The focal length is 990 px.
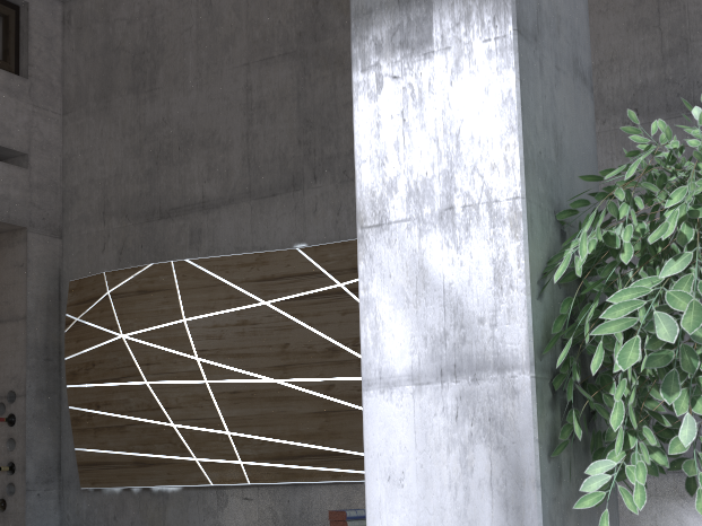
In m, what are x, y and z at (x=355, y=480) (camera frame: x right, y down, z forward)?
(0.03, 1.34, 6.01)

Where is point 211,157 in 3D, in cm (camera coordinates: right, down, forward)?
(-96, -73, 708)

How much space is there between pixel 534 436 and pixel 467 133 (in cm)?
65

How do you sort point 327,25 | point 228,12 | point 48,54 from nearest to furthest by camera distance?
point 327,25, point 228,12, point 48,54

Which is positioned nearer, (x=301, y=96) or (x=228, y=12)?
(x=301, y=96)

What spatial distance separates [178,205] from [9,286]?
4.81 ft

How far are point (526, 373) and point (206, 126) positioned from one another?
18.0 feet

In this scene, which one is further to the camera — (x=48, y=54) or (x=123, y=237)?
(x=48, y=54)

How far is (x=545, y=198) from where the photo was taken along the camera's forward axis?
6.96ft

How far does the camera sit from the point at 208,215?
7.02 metres

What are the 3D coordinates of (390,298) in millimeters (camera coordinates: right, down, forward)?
(87, 78, 2153)

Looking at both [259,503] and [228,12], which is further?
[228,12]

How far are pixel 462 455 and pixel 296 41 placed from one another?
521 cm

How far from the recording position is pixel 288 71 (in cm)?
682

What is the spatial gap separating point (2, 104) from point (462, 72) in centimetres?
608

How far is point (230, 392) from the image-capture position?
21.2 feet

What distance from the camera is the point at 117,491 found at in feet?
23.3

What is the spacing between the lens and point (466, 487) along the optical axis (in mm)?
1987

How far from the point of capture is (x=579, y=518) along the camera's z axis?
2.07 m

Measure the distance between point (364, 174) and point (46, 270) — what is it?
19.2 feet

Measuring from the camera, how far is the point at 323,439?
6118mm

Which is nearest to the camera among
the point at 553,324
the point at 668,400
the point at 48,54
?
the point at 668,400

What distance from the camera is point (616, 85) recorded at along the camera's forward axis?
5.55 meters
